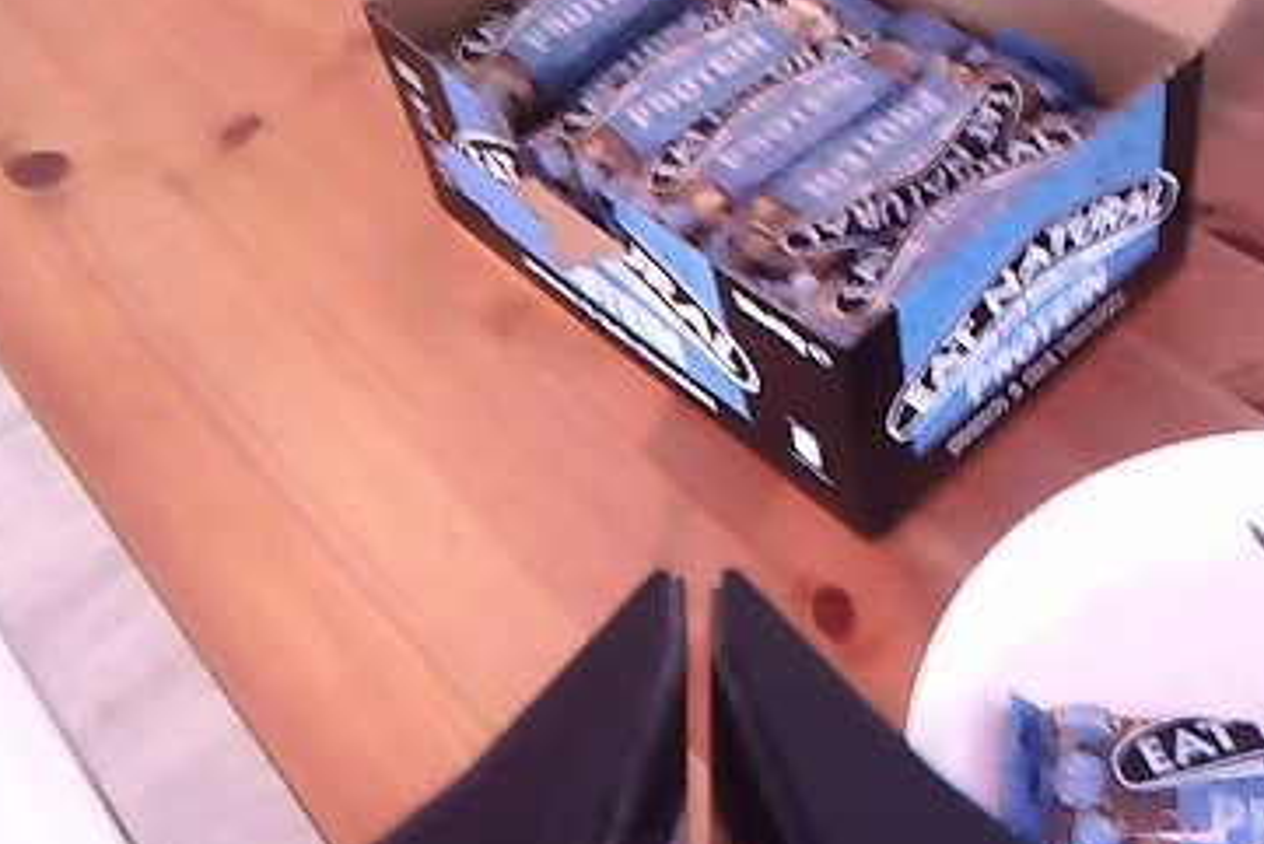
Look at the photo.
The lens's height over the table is 38.2 centimeters.
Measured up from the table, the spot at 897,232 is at 6.1 centimeters.
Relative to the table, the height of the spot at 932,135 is 6.2 centimeters.
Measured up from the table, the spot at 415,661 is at 0.0 centimeters.
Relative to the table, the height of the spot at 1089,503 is 3.5 centimeters.
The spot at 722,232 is 5.6 centimeters above the table.
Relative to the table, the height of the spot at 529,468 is 0.0 centimeters.
